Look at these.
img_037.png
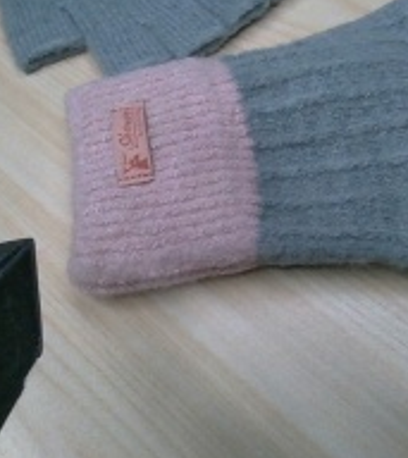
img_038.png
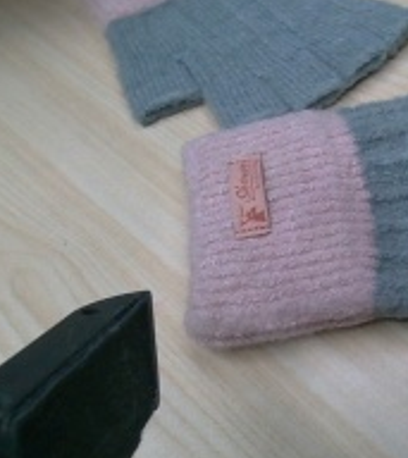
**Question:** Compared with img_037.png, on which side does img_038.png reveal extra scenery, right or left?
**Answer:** Left.

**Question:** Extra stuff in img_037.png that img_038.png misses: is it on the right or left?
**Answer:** Right.

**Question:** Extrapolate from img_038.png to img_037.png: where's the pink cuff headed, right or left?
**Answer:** Left.

